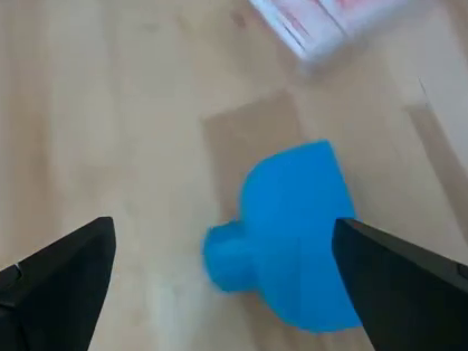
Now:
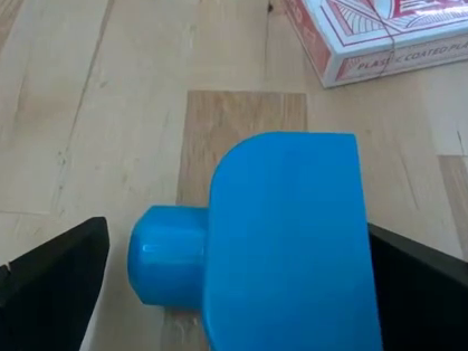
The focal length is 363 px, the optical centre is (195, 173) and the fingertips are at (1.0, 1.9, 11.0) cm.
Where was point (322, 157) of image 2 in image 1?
[311, 169]
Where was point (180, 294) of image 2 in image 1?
[245, 283]
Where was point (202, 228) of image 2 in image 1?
[247, 238]
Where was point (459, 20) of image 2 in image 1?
out of view
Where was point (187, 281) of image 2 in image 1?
[246, 273]
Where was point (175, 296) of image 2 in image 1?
[243, 285]
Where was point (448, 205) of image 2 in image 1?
[424, 152]
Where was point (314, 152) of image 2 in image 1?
[305, 167]
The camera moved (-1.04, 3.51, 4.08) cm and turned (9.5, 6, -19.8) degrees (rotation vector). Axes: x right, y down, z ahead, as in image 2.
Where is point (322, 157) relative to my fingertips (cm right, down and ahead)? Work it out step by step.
In image 1: (311, 169)
Lens distortion: small
Without the rotation = (311, 169) rotated by (-9.5, -6, 19.8) degrees = (257, 261)
Parallax in y = 261 - 157 = 104 px
Pixels from centre = 261 - 173 = 88 px
Depth = (focal length × move down - pixels from centre × move ahead) / parallax = (363 × 3.51 - 88 × 4.08) / 104 = (1274.13 - 359.04) / 104 = 915.09 / 104 = 8.8 cm
Right of the camera = (x - centre x) × depth / focal length = (322 - 195) × 8.8 / 363 = 3.1 cm
Down from the camera = (y - centre y) × depth / focal length = (157 - 173) × 8.8 / 363 = -0.4 cm
From the fingertips = (right, down, depth) - fingertips = (3.1, -0.4, 8.8) - (1.0, 1.9, 11.0) = (2.1, -2.3, -2.2) cm
Between the fingers? no
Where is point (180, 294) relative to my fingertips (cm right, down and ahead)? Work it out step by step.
In image 1: (245, 283)
Lens distortion: small
Without the rotation = (245, 283) rotated by (-9.5, -6, 19.8) degrees = (156, 356)
Parallax in y = 356 - 294 = 62 px
Pixels from centre = 356 - 173 = 183 px
Depth = (focal length × move down - pixels from centre × move ahead) / parallax = (363 × 3.51 - 183 × 4.08) / 62 = (1274.13 - 746.64) / 62 = 527.49 / 62 = 8.5 cm
Right of the camera = (x - centre x) × depth / focal length = (180 - 195) × 8.5 / 363 = -0.4 cm
Down from the camera = (y - centre y) × depth / focal length = (294 - 173) × 8.5 / 363 = 2.8 cm
From the fingertips = (right, down, depth) - fingertips = (-0.4, 2.8, 8.5) - (1.0, 1.9, 11.0) = (-1.4, 0.9, -2.5) cm
Between the fingers? maybe
